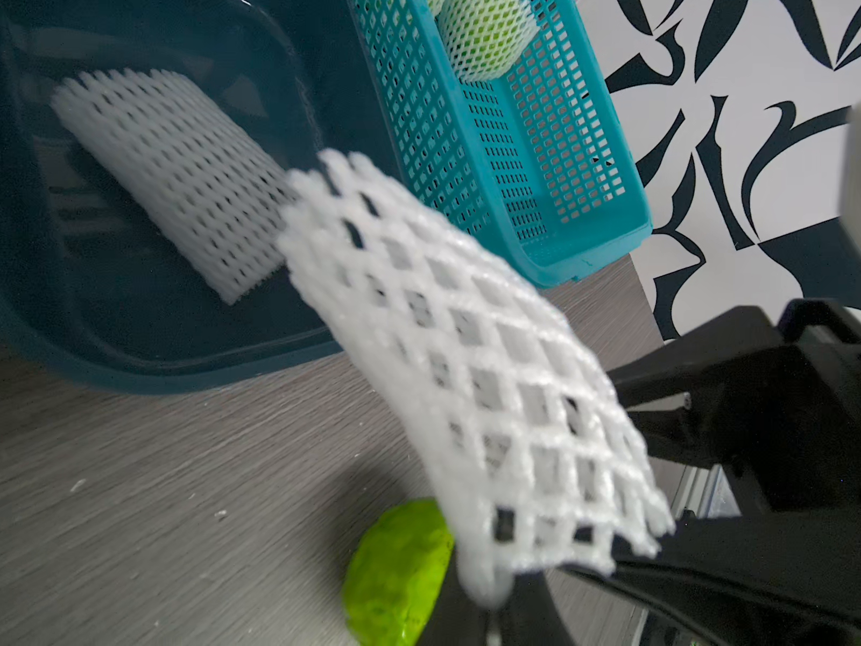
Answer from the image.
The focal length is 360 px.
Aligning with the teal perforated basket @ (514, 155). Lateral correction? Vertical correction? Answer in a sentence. Move 1.4 inches right and 1.9 inches up to align with the teal perforated basket.
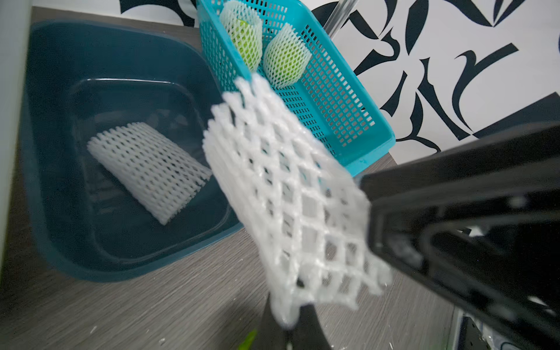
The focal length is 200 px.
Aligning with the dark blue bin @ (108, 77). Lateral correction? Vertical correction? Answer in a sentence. Move 8.6 inches left and 2.9 inches up to align with the dark blue bin.
